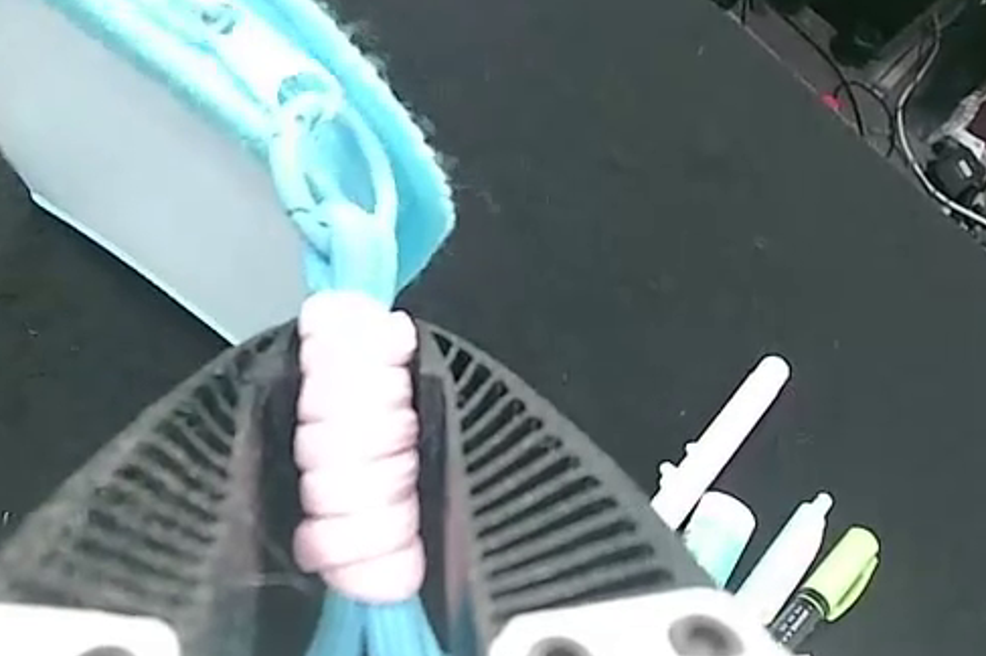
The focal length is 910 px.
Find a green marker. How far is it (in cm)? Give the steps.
Pixel: (835, 588)
Endpoints: (810, 575), (849, 607)
Span in the image = sqrt((849 - 810)^2 + (607 - 575)^2) = 50 px
Physical span: about 1.9 cm
Distance = focal length * physical span / span in the image = 910 * 1.9 / 50 = 34.6 cm
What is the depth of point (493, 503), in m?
0.10
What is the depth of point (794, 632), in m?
0.32
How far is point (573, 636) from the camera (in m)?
0.08
